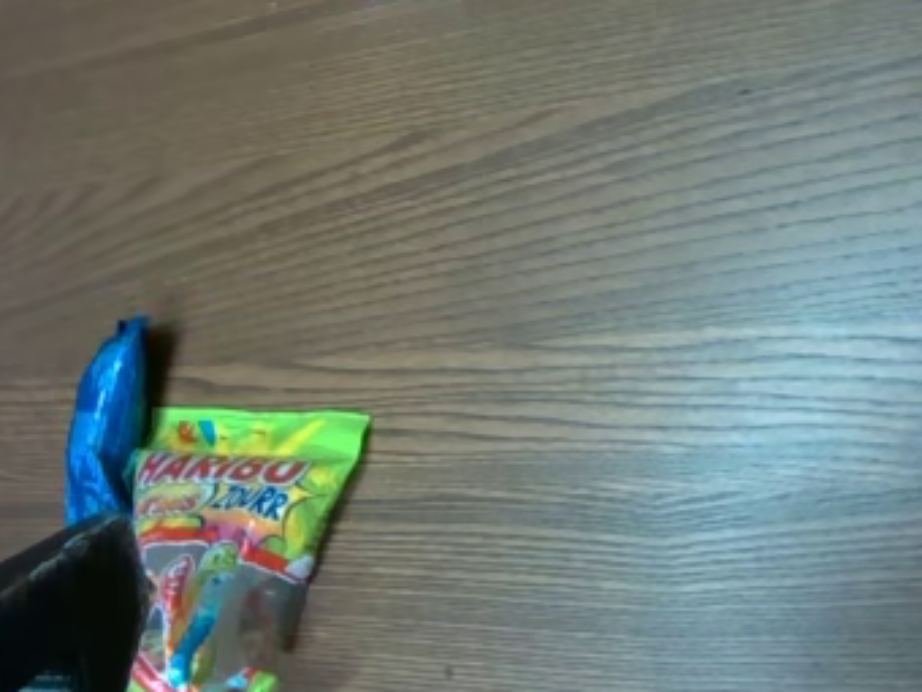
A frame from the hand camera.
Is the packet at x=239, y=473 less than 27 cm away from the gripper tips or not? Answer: no
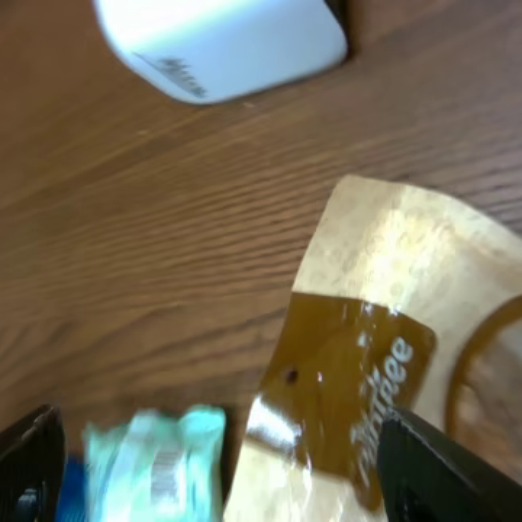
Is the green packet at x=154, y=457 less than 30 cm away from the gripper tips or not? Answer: yes
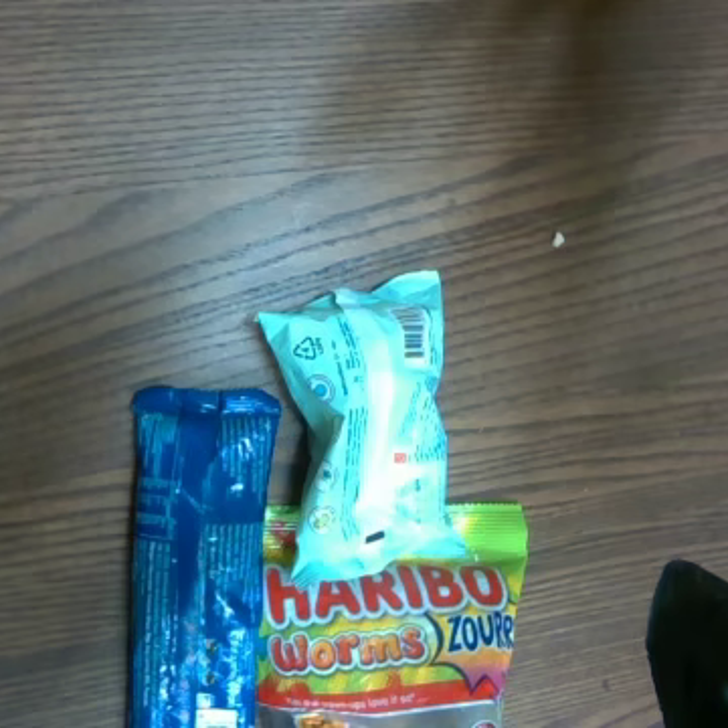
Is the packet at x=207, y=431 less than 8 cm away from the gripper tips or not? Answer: no
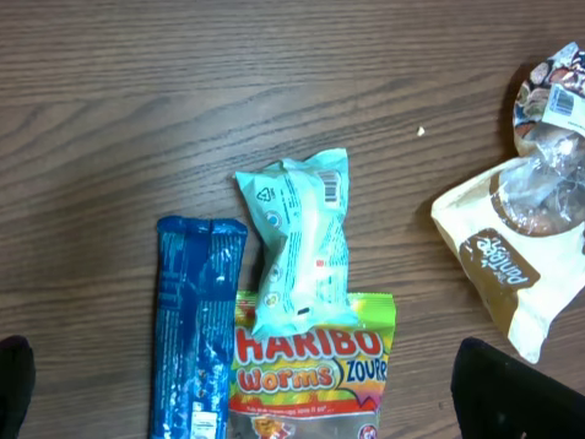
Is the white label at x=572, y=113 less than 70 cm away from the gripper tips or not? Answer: yes
